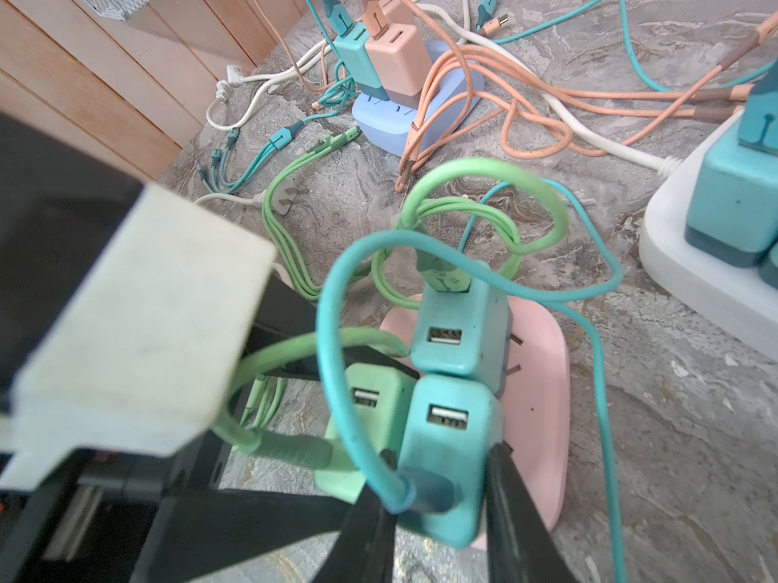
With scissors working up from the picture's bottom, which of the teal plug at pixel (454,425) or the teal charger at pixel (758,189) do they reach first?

the teal plug

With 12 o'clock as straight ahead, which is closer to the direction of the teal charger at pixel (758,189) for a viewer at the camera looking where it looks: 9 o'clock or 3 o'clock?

3 o'clock

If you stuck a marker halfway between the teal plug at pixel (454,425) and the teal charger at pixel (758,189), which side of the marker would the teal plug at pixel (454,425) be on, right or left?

left

